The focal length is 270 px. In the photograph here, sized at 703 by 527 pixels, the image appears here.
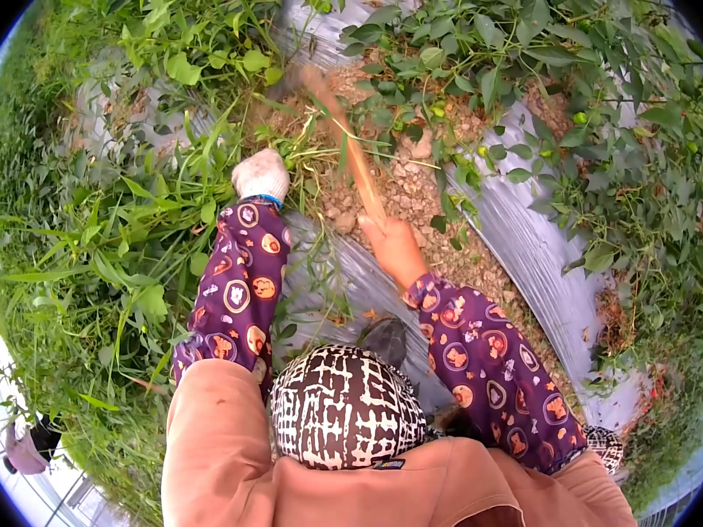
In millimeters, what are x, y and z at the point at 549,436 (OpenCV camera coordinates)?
(187, 163, 163)

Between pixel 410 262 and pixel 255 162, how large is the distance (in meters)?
0.310

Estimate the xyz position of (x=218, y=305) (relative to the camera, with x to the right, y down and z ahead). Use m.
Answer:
(-0.147, 0.046, 0.271)

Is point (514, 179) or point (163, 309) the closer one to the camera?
point (163, 309)

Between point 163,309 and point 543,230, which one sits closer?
point 163,309

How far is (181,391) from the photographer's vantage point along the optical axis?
18.6 centimetres

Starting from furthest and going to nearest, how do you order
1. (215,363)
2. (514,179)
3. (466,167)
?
1. (466,167)
2. (514,179)
3. (215,363)

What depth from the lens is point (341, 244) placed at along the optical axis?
53.3 centimetres

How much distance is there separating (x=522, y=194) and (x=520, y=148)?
0.278ft

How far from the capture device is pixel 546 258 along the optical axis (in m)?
0.432

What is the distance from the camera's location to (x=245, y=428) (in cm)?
17.4

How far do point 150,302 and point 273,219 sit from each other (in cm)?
21.9

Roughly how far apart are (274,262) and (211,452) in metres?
0.244

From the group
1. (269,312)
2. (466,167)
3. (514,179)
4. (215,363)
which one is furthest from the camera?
(466,167)

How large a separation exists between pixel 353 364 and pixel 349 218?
35.9cm

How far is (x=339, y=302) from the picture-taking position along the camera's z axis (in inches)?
20.06

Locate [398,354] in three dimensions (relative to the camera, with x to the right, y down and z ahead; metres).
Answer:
(0.097, 0.188, 0.534)

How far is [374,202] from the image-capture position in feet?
1.361

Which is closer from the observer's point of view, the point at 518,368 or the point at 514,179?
the point at 518,368

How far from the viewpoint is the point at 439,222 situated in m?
0.433

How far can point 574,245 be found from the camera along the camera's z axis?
1.329ft

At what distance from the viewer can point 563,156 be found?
13.78 inches

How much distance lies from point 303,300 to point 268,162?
10.74 inches
